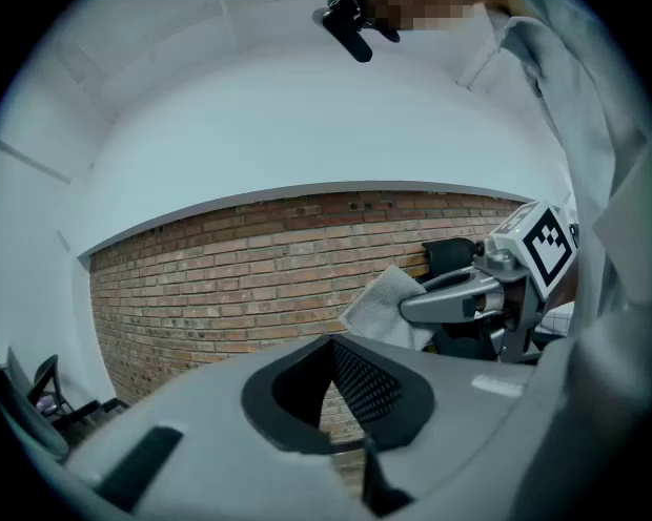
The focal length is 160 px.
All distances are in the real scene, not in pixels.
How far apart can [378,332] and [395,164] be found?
2.264 ft

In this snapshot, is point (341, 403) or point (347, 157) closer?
point (347, 157)

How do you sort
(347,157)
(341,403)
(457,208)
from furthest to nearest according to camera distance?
(457,208) > (341,403) > (347,157)

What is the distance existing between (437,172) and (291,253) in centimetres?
78.1

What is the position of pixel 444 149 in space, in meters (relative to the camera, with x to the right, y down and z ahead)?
(0.611, -0.575, 0.606)

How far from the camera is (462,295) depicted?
0.117 m

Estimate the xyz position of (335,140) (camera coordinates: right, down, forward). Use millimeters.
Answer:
(42, -513, 579)

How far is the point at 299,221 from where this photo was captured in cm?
69.9

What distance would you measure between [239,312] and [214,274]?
216 mm

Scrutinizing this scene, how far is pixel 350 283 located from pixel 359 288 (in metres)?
0.045

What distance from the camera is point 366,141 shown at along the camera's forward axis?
0.584 m

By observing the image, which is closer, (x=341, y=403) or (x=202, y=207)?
(x=202, y=207)

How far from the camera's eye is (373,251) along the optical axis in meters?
0.702

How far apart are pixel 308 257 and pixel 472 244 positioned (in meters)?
0.845

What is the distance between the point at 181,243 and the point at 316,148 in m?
0.810

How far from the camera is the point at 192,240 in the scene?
666 mm

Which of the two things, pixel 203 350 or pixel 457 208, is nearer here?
pixel 203 350

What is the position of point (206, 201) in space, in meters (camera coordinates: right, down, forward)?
(-0.491, -0.244, 0.541)

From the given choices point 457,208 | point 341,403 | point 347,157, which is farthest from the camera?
point 457,208

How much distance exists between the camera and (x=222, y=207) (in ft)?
2.044

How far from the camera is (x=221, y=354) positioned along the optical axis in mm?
622

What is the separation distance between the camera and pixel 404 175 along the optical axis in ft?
1.918

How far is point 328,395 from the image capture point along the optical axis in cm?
62.9
